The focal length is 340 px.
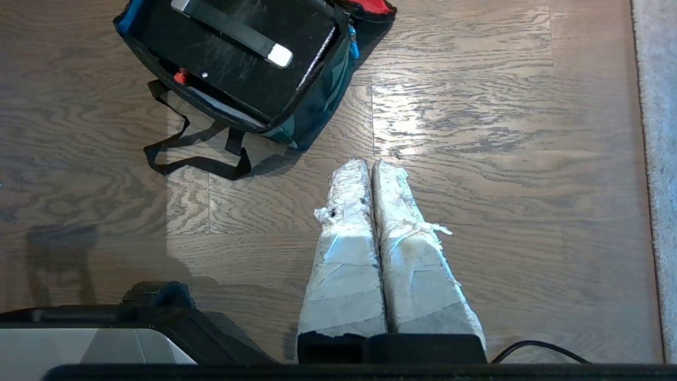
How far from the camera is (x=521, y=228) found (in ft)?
1.919

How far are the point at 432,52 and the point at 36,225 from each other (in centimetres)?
80.1

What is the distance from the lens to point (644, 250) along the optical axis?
0.580 metres

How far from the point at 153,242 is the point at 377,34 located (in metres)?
0.558

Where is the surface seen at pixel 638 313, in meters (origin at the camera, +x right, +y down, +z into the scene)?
(0.511, 0.201, 0.581)

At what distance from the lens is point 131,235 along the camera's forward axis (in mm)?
634

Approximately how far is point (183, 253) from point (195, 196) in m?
0.106

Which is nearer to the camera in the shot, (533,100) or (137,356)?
(137,356)

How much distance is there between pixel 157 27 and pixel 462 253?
0.595 meters

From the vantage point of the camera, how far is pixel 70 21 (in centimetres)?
65.9

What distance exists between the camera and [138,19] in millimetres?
496

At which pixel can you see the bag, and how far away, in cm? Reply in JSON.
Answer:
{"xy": [311, 114], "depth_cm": 53.4}

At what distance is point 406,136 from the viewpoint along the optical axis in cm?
60.6

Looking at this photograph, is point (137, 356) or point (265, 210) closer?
point (137, 356)

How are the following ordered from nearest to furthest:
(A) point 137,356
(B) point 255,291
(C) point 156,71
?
(A) point 137,356, (C) point 156,71, (B) point 255,291

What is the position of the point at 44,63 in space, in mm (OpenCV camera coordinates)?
(-565, -253, 660)

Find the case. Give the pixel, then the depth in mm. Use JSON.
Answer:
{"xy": [222, 59], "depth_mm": 485}

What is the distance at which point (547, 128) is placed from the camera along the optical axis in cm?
59.0

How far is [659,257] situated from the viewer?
0.579m
